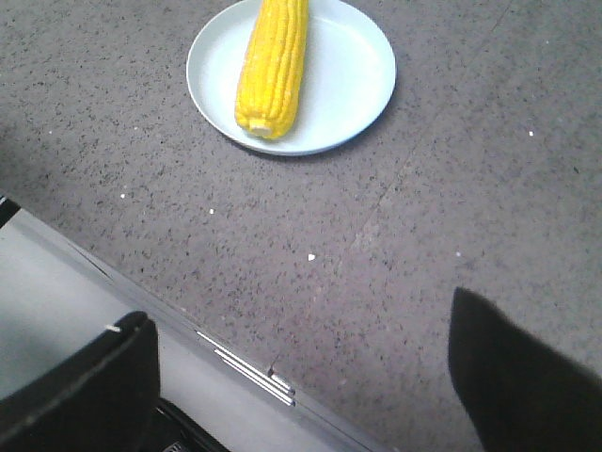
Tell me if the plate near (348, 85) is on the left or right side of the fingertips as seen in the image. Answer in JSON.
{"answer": "right"}
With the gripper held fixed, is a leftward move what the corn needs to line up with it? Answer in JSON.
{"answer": false}
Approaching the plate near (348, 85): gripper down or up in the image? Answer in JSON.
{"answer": "up"}
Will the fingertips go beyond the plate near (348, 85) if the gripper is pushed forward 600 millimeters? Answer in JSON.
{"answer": true}
